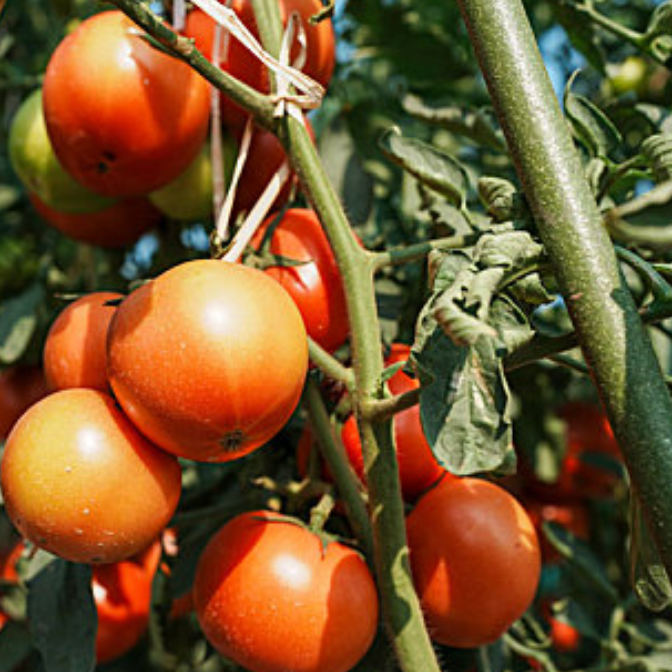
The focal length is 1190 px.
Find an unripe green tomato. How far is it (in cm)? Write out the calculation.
Position in the image: (47, 165)
Endpoints: (14, 116), (78, 211)
Span in pixels = sqrt((78 - 14)^2 + (211 - 116)^2) = 115 px
Real span: about 5.2 cm
Distance from the camera = focal length * real span / span in pixels = 1190 * 5.2 / 115 = 53.8 cm
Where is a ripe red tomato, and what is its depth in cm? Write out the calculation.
Position in the image: (207, 360)
Endpoints: (107, 344), (304, 373)
Span in pixels = sqrt((304 - 107)^2 + (373 - 344)^2) = 199 px
Real span: about 6.5 cm
Distance from the camera = focal length * real span / span in pixels = 1190 * 6.5 / 199 = 38.9 cm
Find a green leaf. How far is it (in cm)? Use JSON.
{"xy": [65, 635], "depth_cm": 45.7}
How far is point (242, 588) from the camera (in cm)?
42.1
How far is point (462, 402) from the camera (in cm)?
34.7
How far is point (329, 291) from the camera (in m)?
0.439
